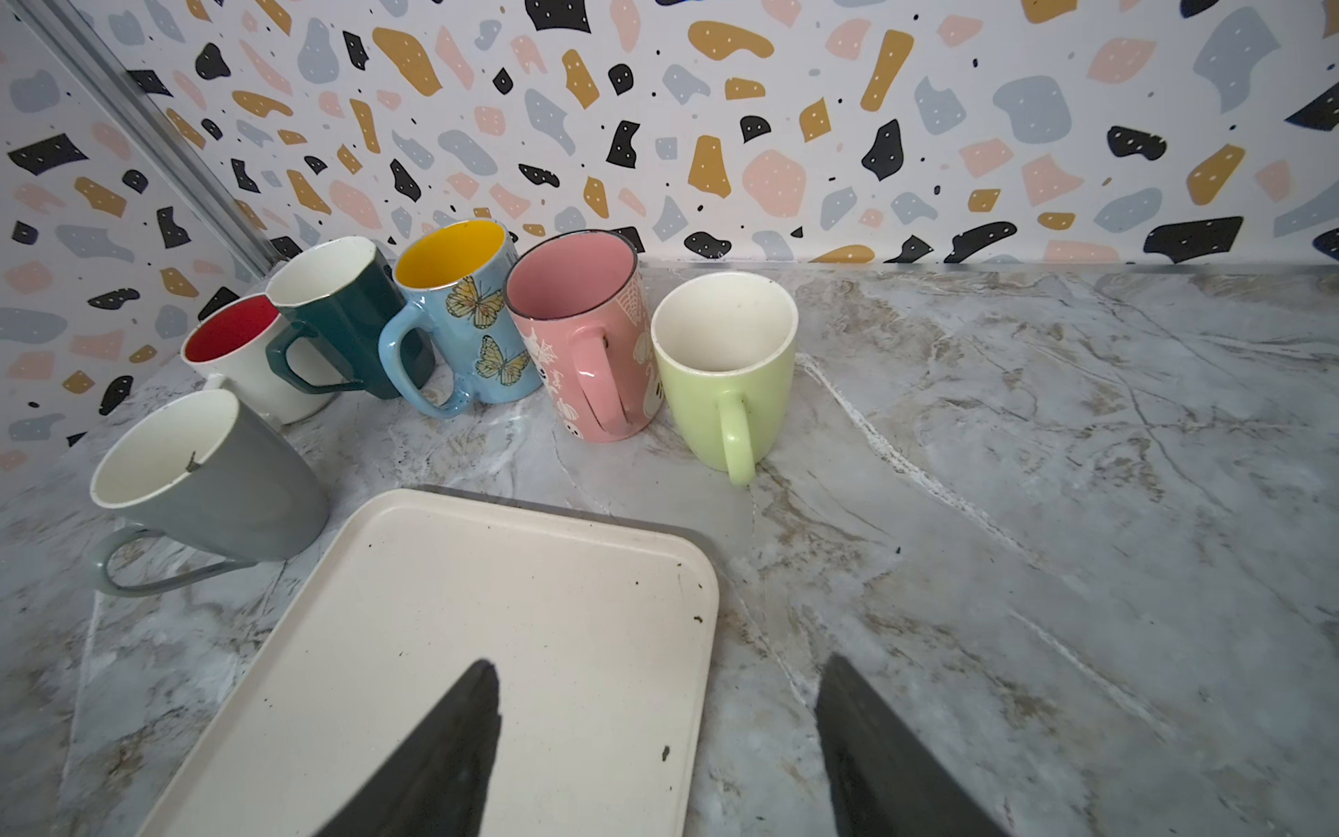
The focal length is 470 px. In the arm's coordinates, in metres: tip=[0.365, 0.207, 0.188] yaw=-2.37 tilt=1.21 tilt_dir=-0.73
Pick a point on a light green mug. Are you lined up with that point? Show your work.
Light green mug: pixel (727, 321)
Going straight down, the gripper lands at: (719, 788)
Gap right in the picture ≈ 0.032 m
Gap up in the picture ≈ 0.218 m
Picture right, in the arm's axes = (cos(yaw), sin(yaw)) = (cos(-2.37), sin(-2.37)) = (-0.717, -0.697)
Picture up, in the arm's axes = (-sin(yaw), cos(yaw)) = (0.697, -0.717)
Move = gap right × picture right + gap up × picture up = 0.032 × (-0.717, -0.697) + 0.218 × (0.697, -0.717) = (0.129, -0.179) m
Goal = tip + move = (0.365, 0.207) + (0.129, -0.179) = (0.494, 0.028) m
Length of the move = √(0.129² + (-0.179)²) = 0.221 m
Lined up (within 0.02 m)? 0.221 ≥ 0.02, so no
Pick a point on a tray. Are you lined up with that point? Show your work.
Tray: pixel (443, 582)
Going straight down, the gripper lands at: (719, 788)
Gap right in the picture ≈ -0.168 m
Gap up in the picture ≈ 0.104 m
Picture right, in the arm's axes = (cos(yaw), sin(yaw)) = (cos(-2.37), sin(-2.37)) = (-0.717, -0.697)
Picture up, in the arm's axes = (-sin(yaw), cos(yaw)) = (0.697, -0.717)
Move = gap right × picture right + gap up × picture up = -0.168 × (-0.717, -0.697) + 0.104 × (0.697, -0.717) = (0.193, 0.043) m
Goal = tip + move = (0.365, 0.207) + (0.193, 0.043) = (0.558, 0.250) m
Length of the move = √(0.193² + 0.043²) = 0.198 m
Lined up (within 0.02 m)? 0.198 ≥ 0.02, so no
